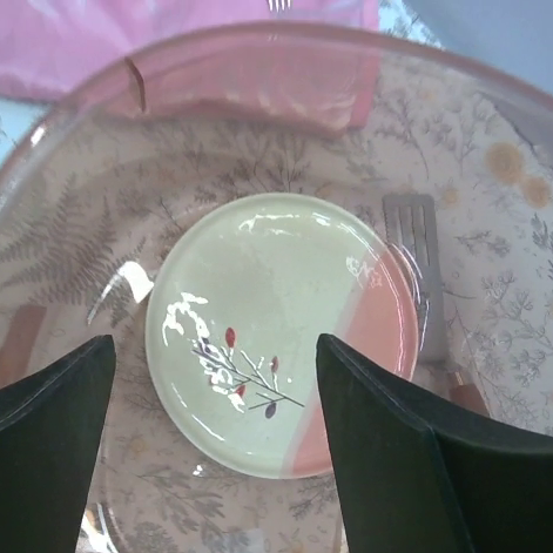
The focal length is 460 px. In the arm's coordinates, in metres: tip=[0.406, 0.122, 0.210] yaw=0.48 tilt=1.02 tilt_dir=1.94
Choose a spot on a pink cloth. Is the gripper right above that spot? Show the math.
Pink cloth: pixel (28, 49)
Where the gripper would land: (169, 349)
Error right in the image ≈ -0.107 m
Error up in the image ≈ 0.211 m
Image right, in the arm's axes = (cos(yaw), sin(yaw)) = (cos(0.48), sin(0.48)) = (0.887, 0.462)
Image up, in the arm's axes = (-sin(yaw), cos(yaw)) = (-0.462, 0.887)
Move = error right × image right + error up × image up = -0.107 × (0.887, 0.462) + 0.211 × (-0.462, 0.887) = (-0.192, 0.138) m
Target = tip + move = (0.406, 0.122) + (-0.192, 0.138) = (0.214, 0.260) m
Distance to move = √((-0.192)² + 0.138²) = 0.236 m
Lined up (within 0.02 m)? 0.236 ≥ 0.02, so no
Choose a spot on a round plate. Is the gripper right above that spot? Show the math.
Round plate: pixel (274, 270)
Where the gripper would land: (169, 349)
Error right in the image ≈ 0.079 m
Error up in the image ≈ 0.060 m
Image right, in the arm's axes = (cos(yaw), sin(yaw)) = (cos(0.48), sin(0.48)) = (0.887, 0.462)
Image up, in the arm's axes = (-sin(yaw), cos(yaw)) = (-0.462, 0.887)
Move = error right × image right + error up × image up = 0.079 × (0.887, 0.462) + 0.060 × (-0.462, 0.887) = (0.042, 0.090) m
Target = tip + move = (0.406, 0.122) + (0.042, 0.090) = (0.448, 0.212) m
Distance to move = √(0.042² + 0.090²) = 0.099 m
Lined up (within 0.02 m)? 0.099 ≥ 0.02, so no
